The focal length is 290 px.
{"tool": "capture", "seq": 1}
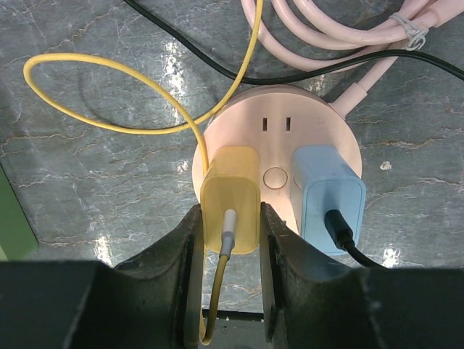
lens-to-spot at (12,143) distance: 8.0 in
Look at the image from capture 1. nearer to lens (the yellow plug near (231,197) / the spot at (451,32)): The yellow plug near (231,197)
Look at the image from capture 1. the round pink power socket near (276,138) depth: 6.3 in
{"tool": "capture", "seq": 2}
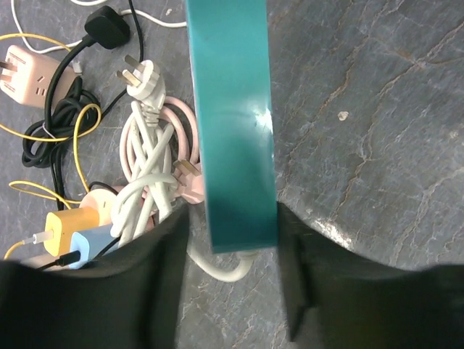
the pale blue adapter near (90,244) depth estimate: 10.1 in
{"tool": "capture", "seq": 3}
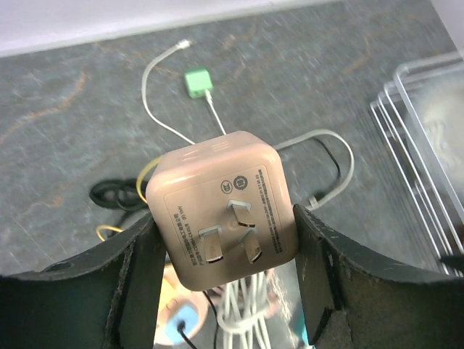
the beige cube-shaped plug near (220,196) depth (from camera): 4.5 in
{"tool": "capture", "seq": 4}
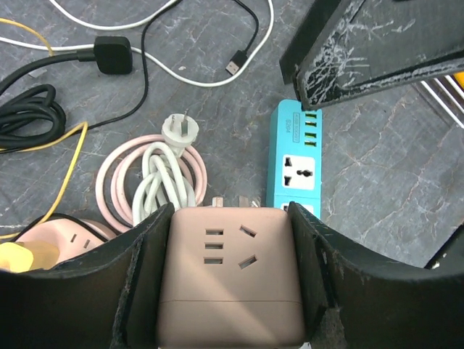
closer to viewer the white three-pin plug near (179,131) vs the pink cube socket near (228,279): The pink cube socket
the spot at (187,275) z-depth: 4.3 in
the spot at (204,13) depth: 13.5 in
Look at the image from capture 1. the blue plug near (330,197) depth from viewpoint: 4.9 in
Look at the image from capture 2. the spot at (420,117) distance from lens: 7.3 in
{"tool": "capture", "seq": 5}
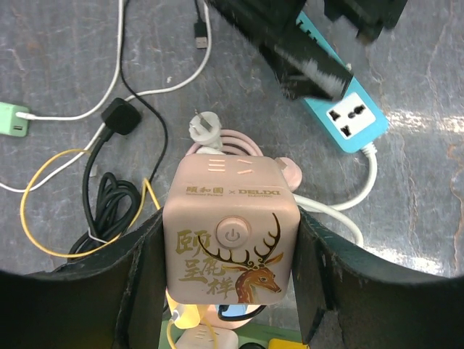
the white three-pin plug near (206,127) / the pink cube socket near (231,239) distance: 7.5 in
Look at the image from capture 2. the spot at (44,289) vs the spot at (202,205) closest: The spot at (44,289)
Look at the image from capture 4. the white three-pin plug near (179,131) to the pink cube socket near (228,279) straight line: 7.1 in
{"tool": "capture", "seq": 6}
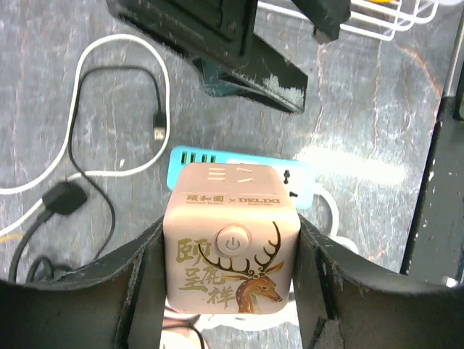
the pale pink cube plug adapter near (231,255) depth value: 4.6 in
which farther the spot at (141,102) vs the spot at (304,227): The spot at (141,102)
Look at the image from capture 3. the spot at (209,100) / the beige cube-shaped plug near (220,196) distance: 15.5 in
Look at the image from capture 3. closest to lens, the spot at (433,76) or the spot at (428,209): The spot at (433,76)
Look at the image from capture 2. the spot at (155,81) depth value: 9.5 in
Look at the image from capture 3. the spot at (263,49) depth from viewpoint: 21.5 in
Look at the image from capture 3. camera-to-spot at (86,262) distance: 3.0 in
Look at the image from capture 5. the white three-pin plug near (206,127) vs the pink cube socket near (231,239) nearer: The pink cube socket
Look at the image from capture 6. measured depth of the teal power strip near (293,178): 12.1 in
